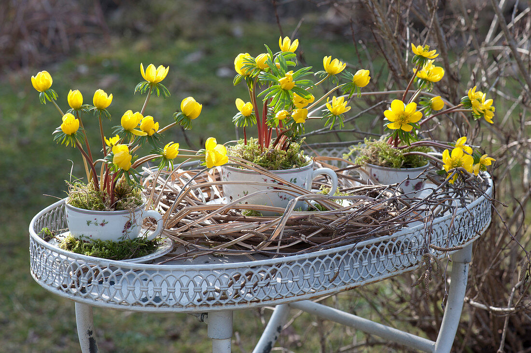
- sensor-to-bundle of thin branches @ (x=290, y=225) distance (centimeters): 95.9
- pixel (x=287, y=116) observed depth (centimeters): 98.0
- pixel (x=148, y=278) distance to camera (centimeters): 86.5
